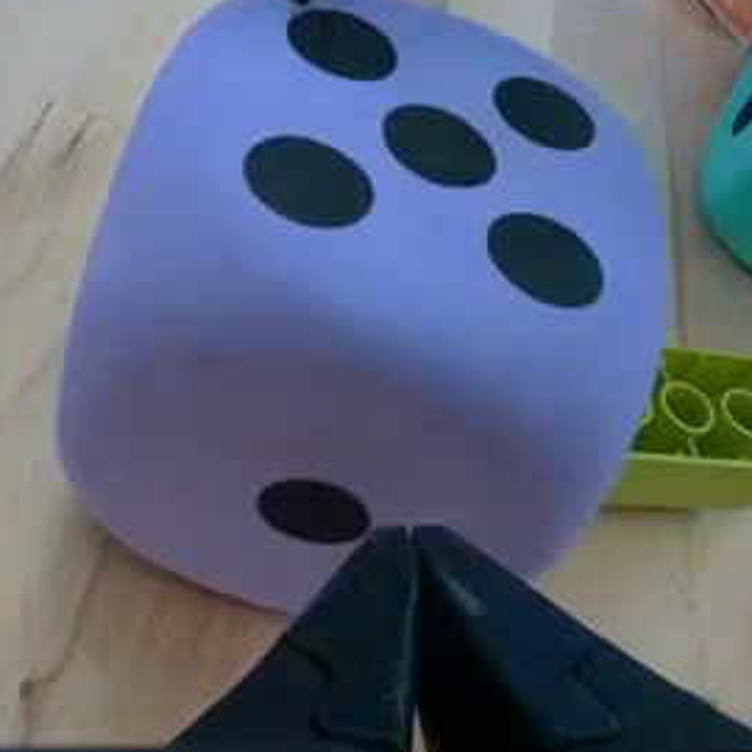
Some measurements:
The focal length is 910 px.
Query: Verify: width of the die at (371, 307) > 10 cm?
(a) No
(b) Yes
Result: a
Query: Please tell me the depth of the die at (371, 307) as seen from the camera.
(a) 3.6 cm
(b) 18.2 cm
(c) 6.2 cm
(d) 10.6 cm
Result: d
